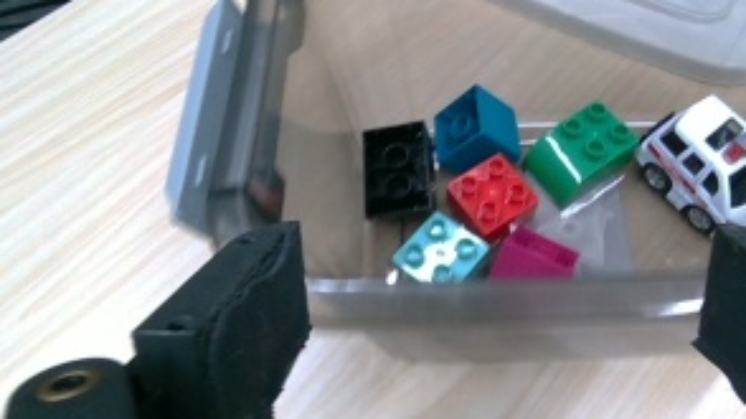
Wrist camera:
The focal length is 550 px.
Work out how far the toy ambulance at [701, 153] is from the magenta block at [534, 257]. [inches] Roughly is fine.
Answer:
about 4 inches
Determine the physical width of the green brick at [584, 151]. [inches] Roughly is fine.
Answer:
about 2 inches
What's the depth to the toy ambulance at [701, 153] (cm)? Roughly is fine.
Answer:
about 25 centimetres
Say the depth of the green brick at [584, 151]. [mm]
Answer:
about 266 millimetres
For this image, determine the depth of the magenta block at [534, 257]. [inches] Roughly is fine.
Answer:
about 9 inches
